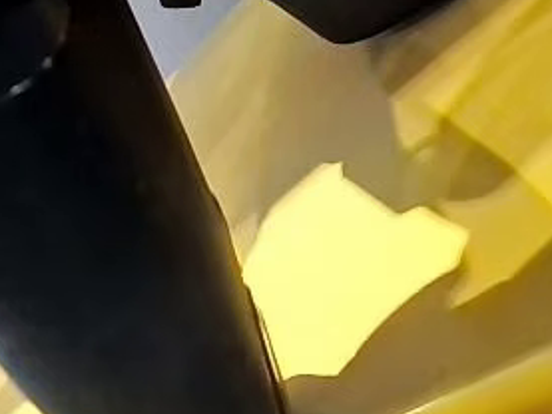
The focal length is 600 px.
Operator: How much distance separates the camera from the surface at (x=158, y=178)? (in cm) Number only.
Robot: 5.9
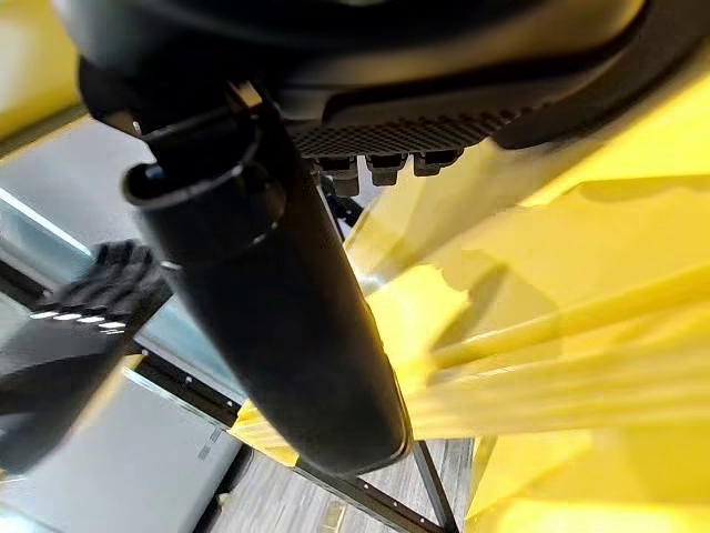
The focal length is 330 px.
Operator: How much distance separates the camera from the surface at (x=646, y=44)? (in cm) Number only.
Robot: 13.5
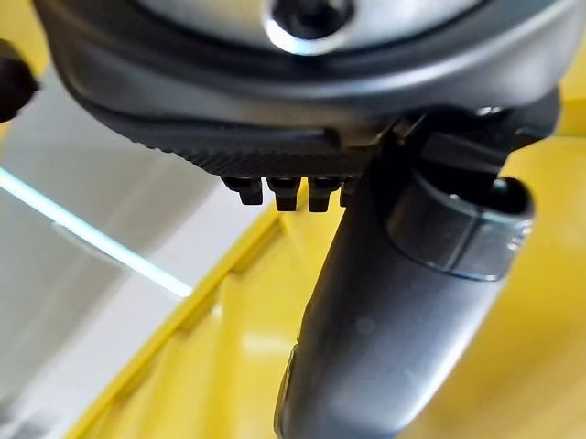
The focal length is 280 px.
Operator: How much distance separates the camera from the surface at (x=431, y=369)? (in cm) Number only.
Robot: 6.6
